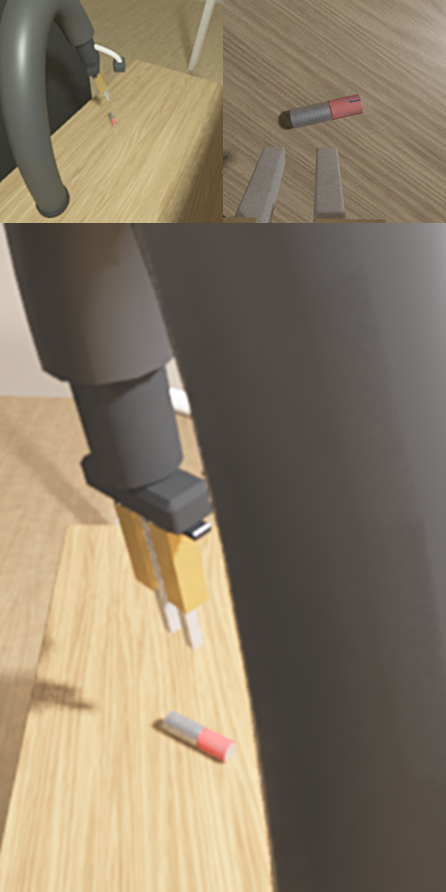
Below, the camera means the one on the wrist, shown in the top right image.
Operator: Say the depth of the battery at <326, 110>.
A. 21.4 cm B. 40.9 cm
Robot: A.
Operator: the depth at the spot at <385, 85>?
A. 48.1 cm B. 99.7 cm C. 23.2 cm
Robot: C.
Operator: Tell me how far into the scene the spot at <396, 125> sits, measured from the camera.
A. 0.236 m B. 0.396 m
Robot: A.
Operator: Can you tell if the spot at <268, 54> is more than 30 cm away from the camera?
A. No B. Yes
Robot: A.
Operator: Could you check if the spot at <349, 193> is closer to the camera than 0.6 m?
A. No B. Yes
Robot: B.
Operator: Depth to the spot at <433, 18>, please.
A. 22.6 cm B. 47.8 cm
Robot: A.
